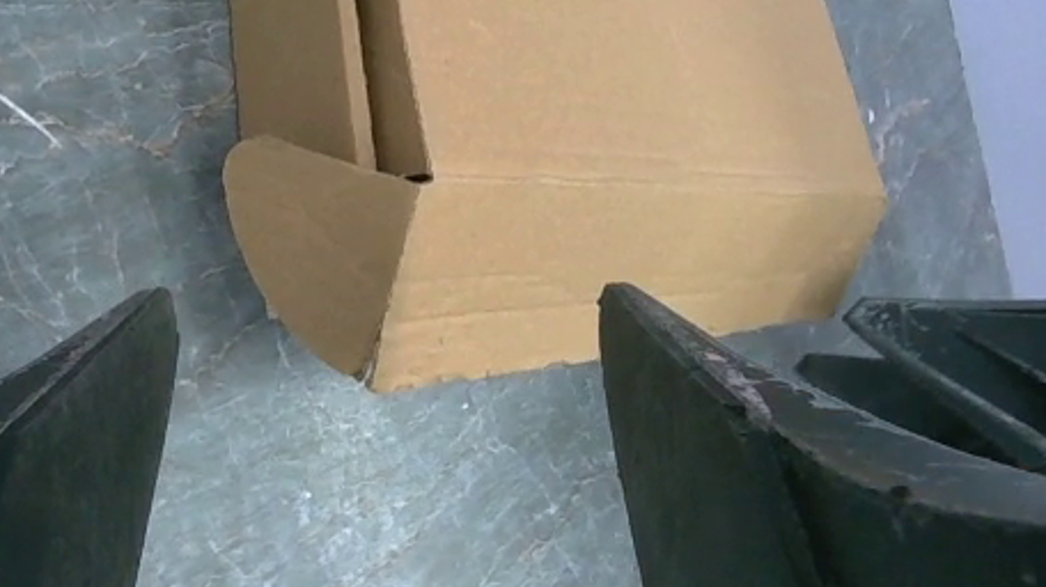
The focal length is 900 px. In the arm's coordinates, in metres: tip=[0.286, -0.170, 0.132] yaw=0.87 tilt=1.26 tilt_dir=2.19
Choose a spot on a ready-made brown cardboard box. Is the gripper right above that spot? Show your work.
Ready-made brown cardboard box: at (542, 69)
Spot straight below the gripper: (108, 368)
Gap right in the image: about 0.090 m
Gap up in the image: about 0.082 m
Image right, in the arm's axes = (cos(yaw), sin(yaw)) = (cos(0.87), sin(0.87)) = (0.645, 0.764)
Image up, in the arm's axes = (-sin(yaw), cos(yaw)) = (-0.764, 0.645)
Move = gap right * image right + gap up * image up = 0.090 * (0.645, 0.764) + 0.082 * (-0.764, 0.645) = (-0.005, 0.122) m
New position = tip + move = (0.286, -0.170) + (-0.005, 0.122) = (0.281, -0.048) m
Length of the move = sqrt((-0.005)^2 + 0.122^2) = 0.122 m
Lined up (within 0.02 m)? 0.122 >= 0.02, so no
